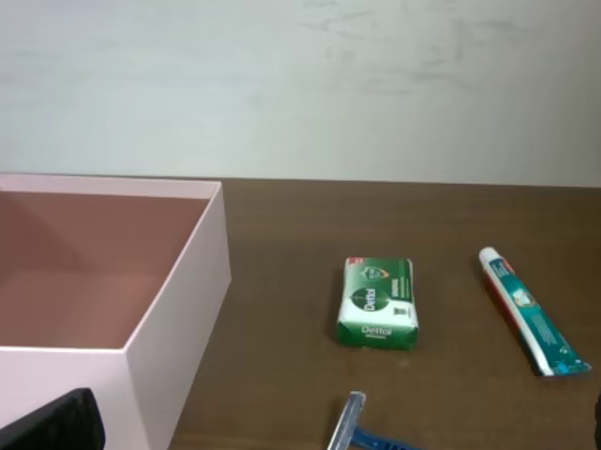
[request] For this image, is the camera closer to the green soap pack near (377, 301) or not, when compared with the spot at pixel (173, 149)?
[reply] yes
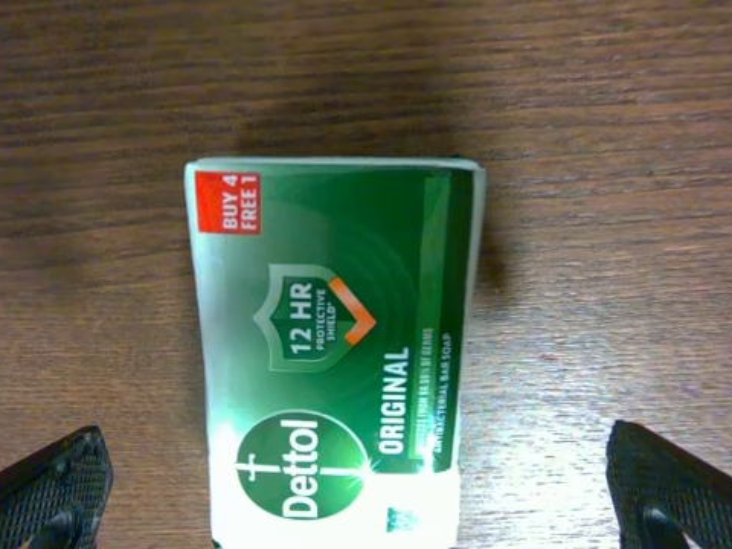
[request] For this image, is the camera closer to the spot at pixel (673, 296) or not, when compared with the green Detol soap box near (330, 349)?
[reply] no
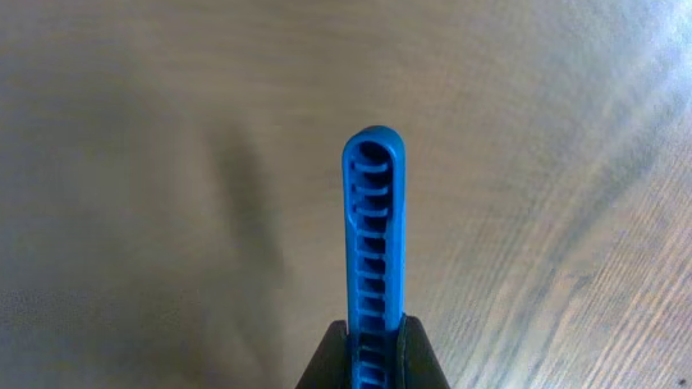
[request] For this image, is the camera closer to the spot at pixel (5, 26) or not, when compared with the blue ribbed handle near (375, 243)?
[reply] no
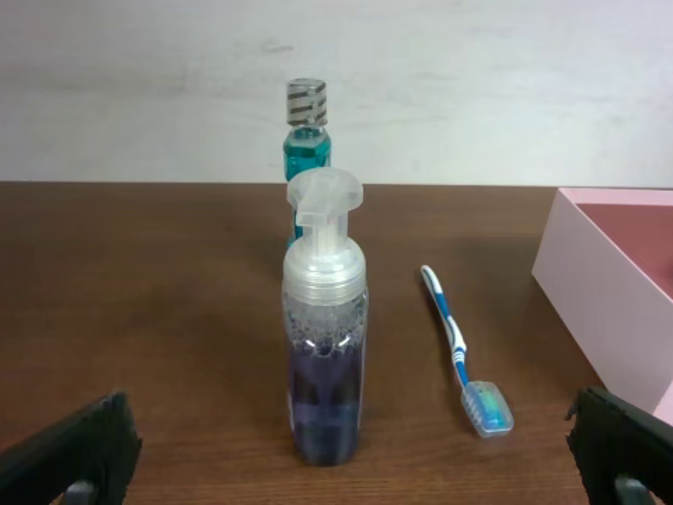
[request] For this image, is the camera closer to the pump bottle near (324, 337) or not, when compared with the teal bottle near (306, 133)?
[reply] yes
